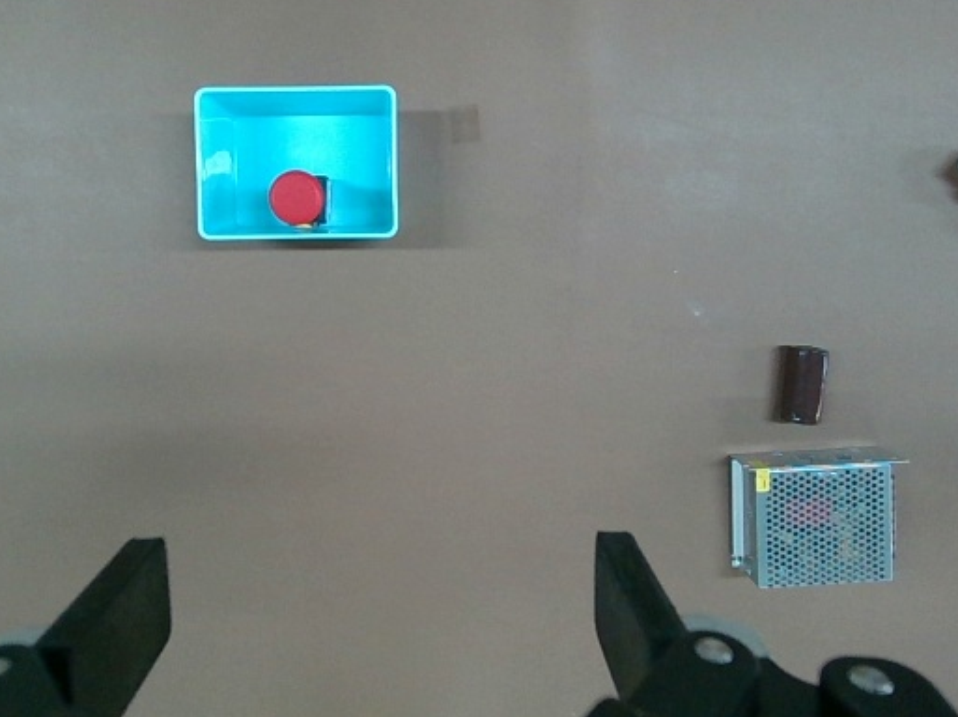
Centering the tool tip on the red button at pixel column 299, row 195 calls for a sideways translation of 0.085 m to the left.
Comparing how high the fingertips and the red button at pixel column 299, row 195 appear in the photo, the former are lower.
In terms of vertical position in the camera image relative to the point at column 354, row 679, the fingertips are further up.
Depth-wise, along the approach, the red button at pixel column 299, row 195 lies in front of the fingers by 0.364 m.
